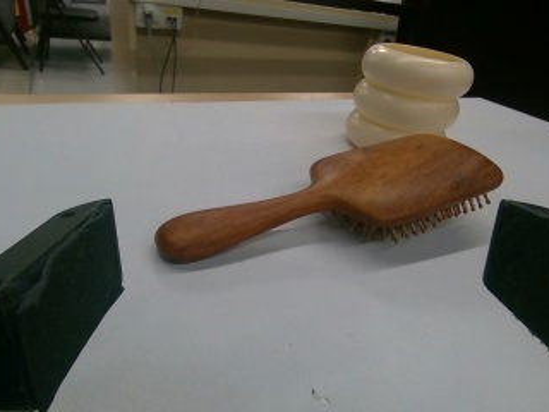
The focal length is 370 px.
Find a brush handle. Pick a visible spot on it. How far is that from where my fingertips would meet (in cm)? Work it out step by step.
Where the fingertips would meet: pixel (295, 212), depth ≈ 11.2 cm
Brush handle: pixel (208, 230), depth ≈ 20.3 cm
Ahead = object depth − fingertip depth = 20.3 − 11.2 = 9.1 cm
Right of the fingertips ≈ -3.9 cm
Down from the fingertips ≈ 1.1 cm
Straight-line distance = √(ahead² + right² + down²) = √(9.1² + (-3.9)² + 1.1²) = 10.0 cm
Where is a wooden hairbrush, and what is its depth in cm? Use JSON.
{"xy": [402, 184], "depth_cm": 23.5}
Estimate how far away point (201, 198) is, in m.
0.266
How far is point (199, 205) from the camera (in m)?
0.256
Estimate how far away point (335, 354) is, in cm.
16.9
